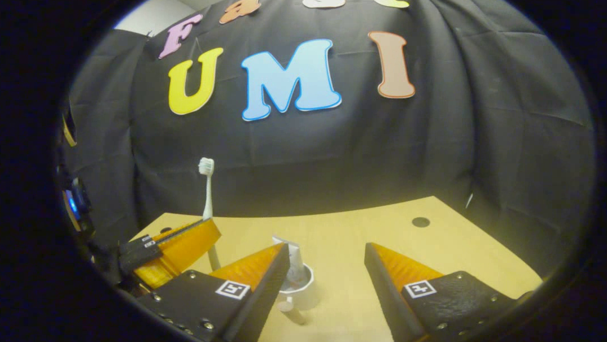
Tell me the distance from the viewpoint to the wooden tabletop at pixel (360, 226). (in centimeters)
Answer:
46
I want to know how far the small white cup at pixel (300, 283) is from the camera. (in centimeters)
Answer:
23
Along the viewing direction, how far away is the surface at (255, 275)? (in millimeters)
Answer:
94
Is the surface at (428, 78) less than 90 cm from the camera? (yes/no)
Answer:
Yes
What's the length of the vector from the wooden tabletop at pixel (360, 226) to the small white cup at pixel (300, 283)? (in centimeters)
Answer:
28
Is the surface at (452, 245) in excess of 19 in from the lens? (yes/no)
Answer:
No
